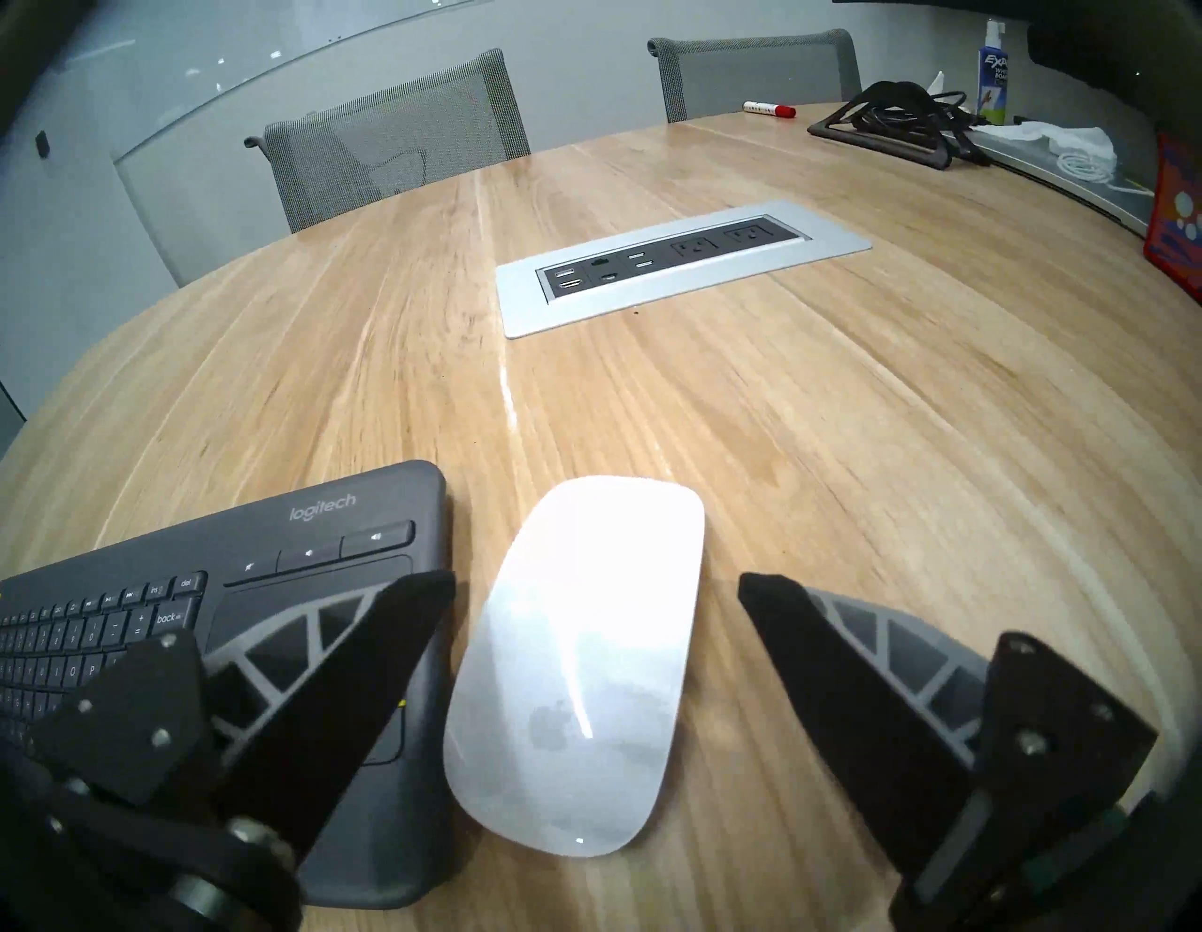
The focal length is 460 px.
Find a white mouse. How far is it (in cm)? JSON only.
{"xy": [565, 700], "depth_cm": 10.6}
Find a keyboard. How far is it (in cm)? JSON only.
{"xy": [214, 574], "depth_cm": 14.8}
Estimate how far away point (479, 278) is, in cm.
34.4
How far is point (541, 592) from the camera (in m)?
0.126
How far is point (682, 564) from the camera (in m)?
0.128
